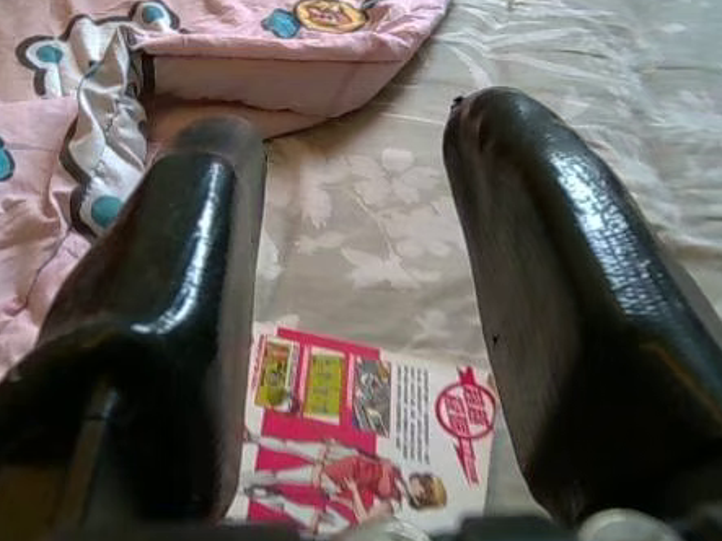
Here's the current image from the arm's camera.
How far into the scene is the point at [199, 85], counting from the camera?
56.2 cm
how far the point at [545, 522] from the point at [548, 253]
2.6 cm
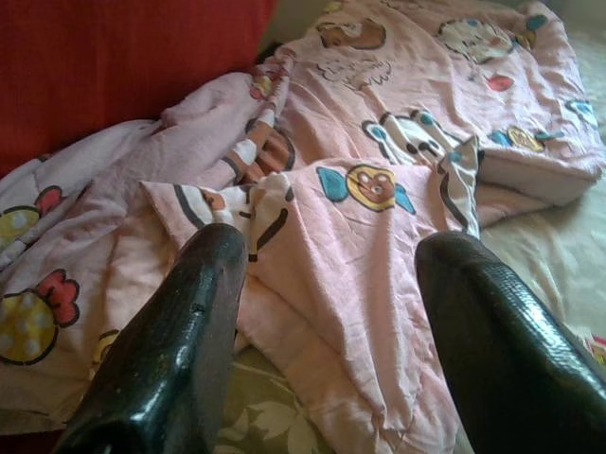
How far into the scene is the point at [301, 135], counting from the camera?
61.0 cm
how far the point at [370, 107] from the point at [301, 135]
18.5 cm
